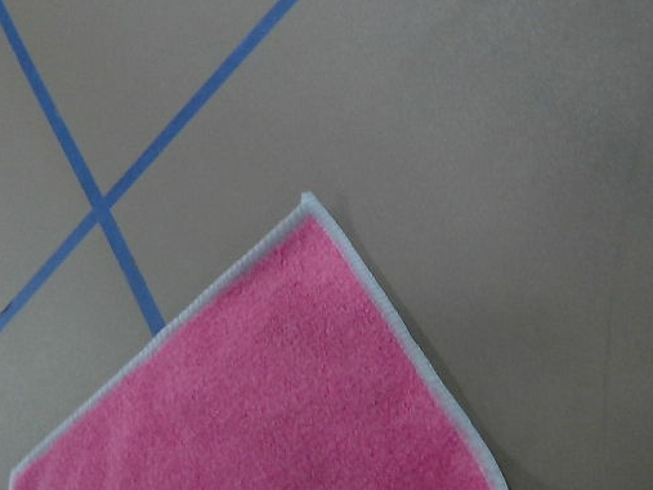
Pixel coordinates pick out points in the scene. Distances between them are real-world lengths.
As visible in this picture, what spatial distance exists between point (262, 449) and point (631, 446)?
149 millimetres

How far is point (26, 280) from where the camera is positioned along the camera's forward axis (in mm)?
377

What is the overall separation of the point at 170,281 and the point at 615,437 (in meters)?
0.220

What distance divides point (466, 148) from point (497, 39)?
4.9 cm

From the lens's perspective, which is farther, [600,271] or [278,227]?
[278,227]

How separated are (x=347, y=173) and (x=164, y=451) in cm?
16.1

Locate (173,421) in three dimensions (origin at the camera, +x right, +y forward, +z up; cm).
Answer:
(-7.5, 28.9, -8.6)

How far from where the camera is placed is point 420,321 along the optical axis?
0.802ft

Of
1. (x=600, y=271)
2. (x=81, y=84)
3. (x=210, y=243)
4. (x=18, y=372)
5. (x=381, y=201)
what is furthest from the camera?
(x=81, y=84)

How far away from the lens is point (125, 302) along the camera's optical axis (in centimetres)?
32.9

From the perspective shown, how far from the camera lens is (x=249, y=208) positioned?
300 millimetres

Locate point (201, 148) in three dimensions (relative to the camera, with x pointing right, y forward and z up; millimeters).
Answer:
(-67, 325, 52)

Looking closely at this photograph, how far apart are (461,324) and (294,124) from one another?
13.1 cm

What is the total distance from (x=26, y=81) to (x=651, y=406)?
42.4 centimetres

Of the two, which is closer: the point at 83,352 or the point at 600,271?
the point at 600,271

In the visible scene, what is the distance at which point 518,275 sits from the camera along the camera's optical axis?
0.229 metres

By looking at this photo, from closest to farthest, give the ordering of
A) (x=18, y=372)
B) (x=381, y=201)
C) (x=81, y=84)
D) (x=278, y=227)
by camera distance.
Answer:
(x=381, y=201) < (x=278, y=227) < (x=18, y=372) < (x=81, y=84)

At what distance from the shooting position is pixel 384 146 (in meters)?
0.270

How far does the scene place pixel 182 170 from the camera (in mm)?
328

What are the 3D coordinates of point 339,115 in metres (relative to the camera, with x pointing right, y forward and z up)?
(0.006, 0.286, 0.062)

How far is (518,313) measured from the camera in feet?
0.740

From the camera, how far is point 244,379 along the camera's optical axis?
27.5 cm

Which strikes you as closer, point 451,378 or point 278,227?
point 451,378
